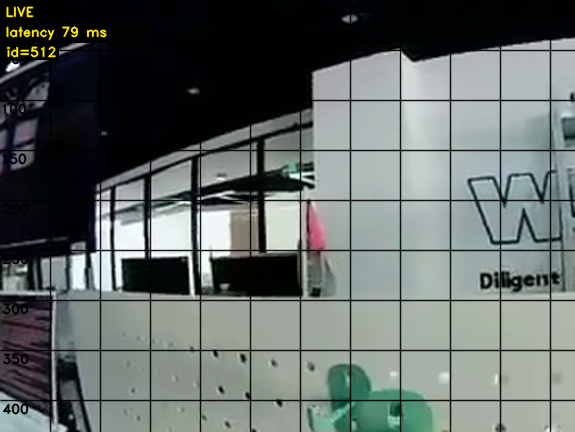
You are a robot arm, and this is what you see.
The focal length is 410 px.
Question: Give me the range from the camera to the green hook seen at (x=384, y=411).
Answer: I'd say 0.12 metres.

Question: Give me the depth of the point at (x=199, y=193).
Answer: Around 4.76 metres.

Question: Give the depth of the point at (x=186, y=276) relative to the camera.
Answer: 3.13 metres.

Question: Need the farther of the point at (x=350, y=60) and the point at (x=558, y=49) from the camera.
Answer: The point at (x=350, y=60), it's more distant.

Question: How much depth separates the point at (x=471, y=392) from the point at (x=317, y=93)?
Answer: 2.90 metres, approximately.

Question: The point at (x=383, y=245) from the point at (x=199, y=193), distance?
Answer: Around 2.75 metres.

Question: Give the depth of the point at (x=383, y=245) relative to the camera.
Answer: 2.63 metres.

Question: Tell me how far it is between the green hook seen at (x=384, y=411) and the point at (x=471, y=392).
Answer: Roughly 0.07 metres in a straight line.

